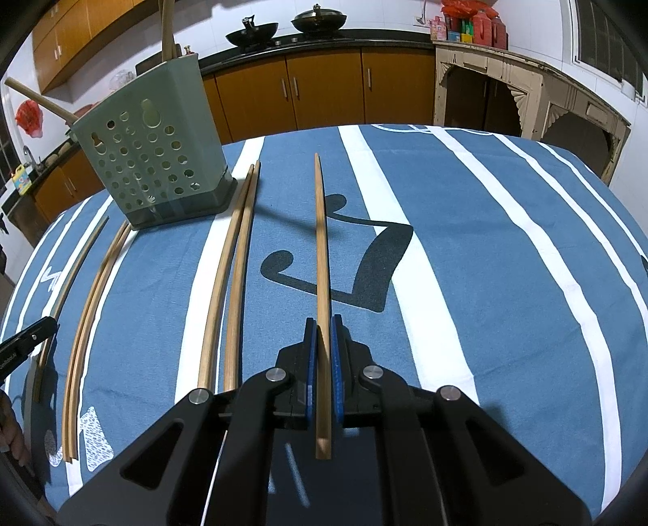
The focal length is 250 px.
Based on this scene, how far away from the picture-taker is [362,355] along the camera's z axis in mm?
91

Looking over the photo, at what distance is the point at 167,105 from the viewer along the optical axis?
0.128m

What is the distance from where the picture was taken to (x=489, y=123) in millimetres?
1178

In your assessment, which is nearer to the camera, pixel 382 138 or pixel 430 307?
pixel 430 307

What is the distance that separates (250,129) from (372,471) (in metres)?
1.482

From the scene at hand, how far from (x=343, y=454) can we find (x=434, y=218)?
17.0 centimetres

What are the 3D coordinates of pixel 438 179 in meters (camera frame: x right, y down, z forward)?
(0.112, -0.082, 0.217)

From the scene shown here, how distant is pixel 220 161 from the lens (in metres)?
0.208

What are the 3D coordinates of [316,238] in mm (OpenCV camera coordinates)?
(-6, -17, 177)

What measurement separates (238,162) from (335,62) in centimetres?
113.2

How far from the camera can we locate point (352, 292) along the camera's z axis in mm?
145

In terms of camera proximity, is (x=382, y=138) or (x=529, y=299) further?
(x=382, y=138)

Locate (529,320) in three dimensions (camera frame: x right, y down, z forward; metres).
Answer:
(0.129, 0.036, 0.115)

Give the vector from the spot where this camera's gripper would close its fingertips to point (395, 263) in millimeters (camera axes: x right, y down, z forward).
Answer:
(44, -36, 27)

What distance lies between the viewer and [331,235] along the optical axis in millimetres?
178

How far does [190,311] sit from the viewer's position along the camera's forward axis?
146 mm

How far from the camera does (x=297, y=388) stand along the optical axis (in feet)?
0.243

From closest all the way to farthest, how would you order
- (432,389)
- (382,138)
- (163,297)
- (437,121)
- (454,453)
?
(454,453)
(432,389)
(163,297)
(382,138)
(437,121)

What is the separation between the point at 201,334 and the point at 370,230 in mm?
134

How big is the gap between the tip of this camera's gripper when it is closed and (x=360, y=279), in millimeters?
40

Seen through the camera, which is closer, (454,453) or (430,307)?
(454,453)

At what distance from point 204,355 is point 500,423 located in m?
0.164

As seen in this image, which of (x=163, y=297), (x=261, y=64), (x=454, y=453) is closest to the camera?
(x=454, y=453)

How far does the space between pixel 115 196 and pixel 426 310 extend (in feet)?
0.966

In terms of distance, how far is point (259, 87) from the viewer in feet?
3.388

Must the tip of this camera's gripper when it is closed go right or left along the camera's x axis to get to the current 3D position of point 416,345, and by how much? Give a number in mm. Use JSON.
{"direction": "right", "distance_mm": 48}

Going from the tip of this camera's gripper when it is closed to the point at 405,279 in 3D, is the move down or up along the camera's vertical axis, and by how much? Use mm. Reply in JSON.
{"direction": "up", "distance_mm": 26}
